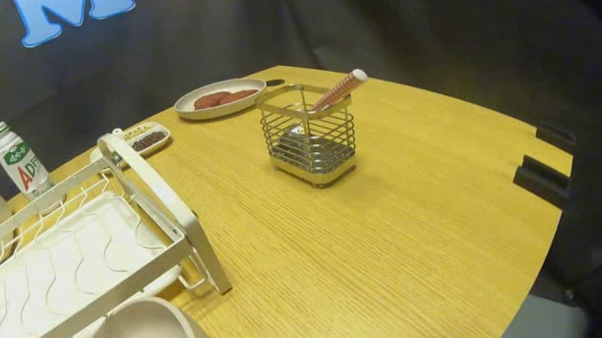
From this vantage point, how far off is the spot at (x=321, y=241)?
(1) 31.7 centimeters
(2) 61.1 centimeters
1
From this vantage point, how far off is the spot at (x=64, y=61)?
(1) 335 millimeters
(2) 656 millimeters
2
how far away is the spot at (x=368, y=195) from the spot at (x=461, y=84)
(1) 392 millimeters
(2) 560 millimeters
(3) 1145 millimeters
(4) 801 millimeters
4
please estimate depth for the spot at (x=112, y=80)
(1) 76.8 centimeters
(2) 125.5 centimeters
1
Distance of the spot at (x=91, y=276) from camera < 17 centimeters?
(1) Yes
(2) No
2
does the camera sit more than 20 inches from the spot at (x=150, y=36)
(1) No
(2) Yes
2
